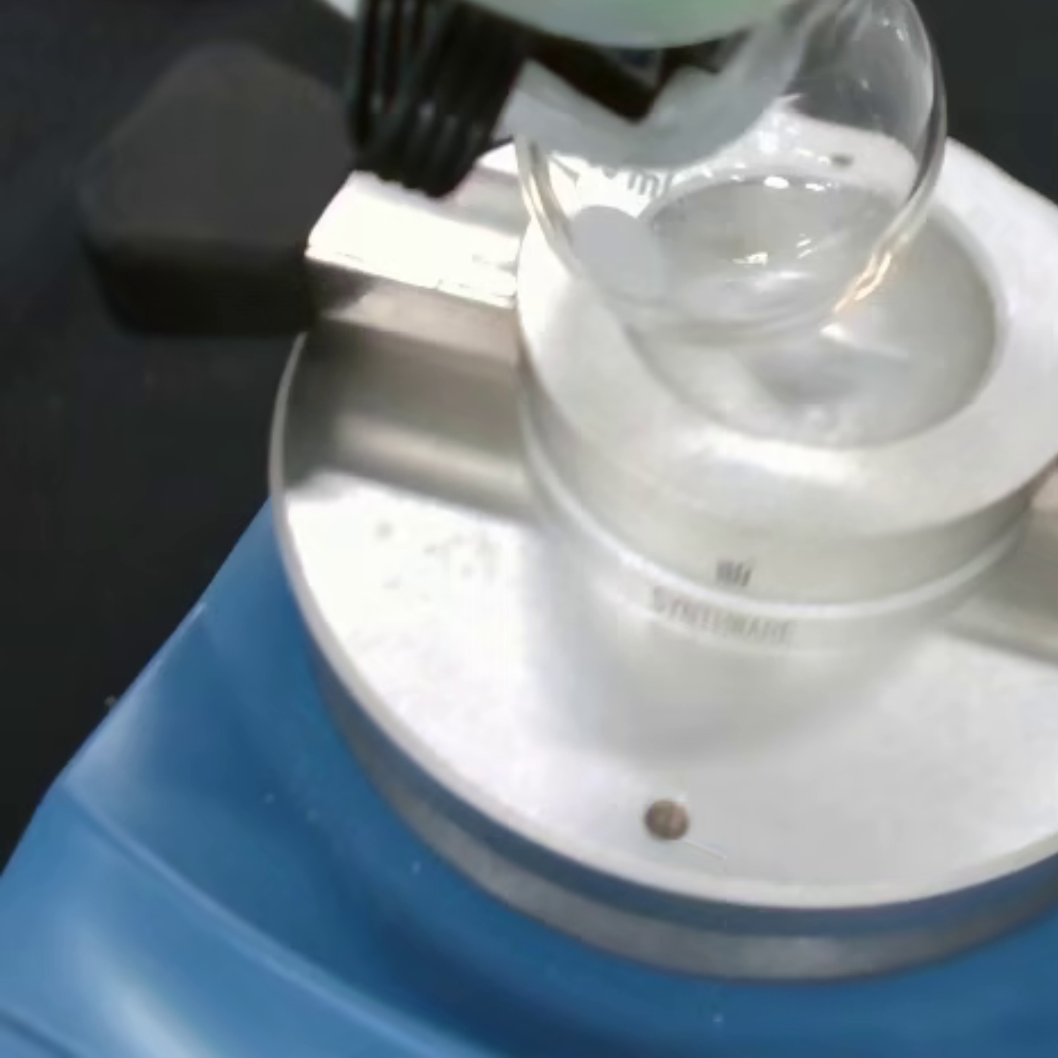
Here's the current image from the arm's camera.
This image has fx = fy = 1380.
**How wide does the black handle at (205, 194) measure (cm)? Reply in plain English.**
The true width of the black handle at (205, 194) is 2.9 centimeters.

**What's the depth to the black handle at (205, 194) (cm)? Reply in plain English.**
The distance from the camera to the black handle at (205, 194) is 18.3 centimeters.

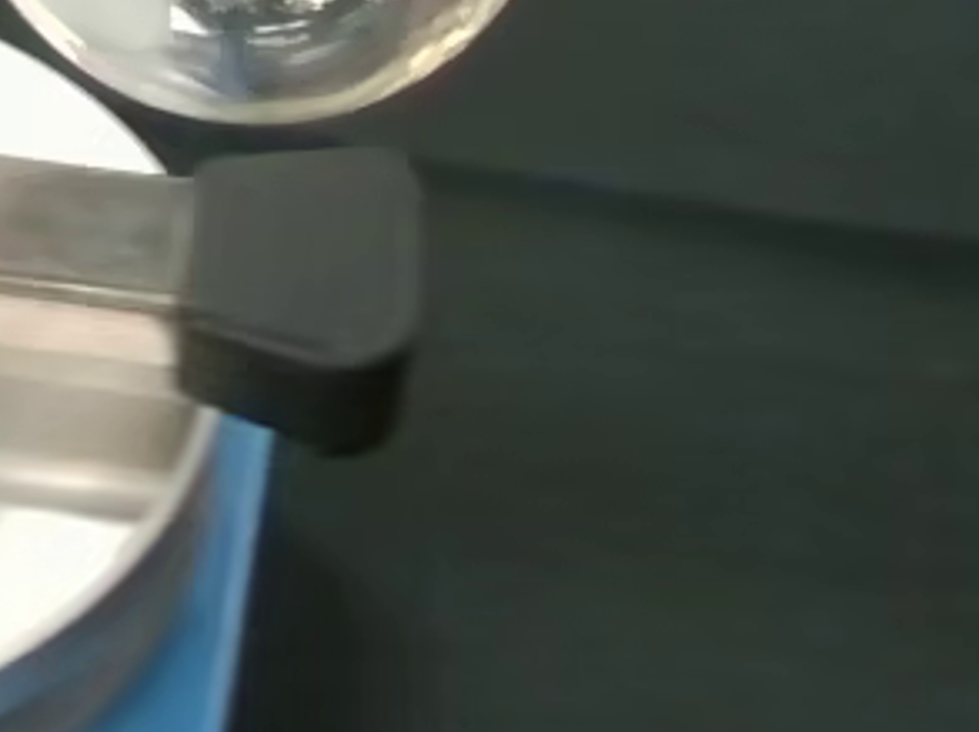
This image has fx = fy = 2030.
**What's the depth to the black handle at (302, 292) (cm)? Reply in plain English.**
The distance from the camera to the black handle at (302, 292) is 25.8 centimeters.

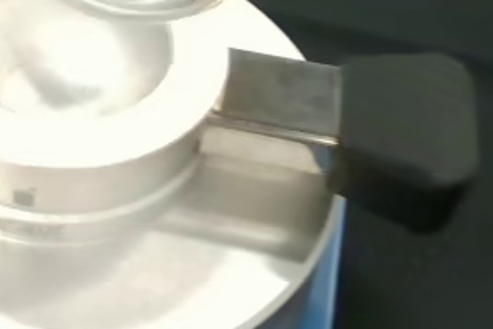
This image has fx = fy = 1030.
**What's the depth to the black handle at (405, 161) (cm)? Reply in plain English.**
The distance from the camera to the black handle at (405, 161) is 22.6 centimeters.

